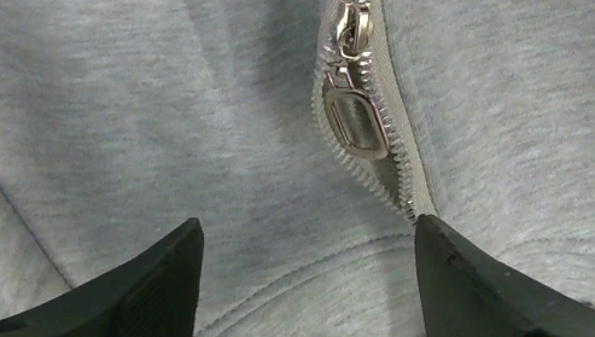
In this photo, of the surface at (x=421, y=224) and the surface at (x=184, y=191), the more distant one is the surface at (x=184, y=191).
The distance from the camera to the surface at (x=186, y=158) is 190 mm.
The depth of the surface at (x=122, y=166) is 184 mm.
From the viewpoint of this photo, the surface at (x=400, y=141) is 148 mm away.
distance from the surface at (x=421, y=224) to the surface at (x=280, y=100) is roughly 68 mm
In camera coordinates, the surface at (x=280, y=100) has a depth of 186 mm.
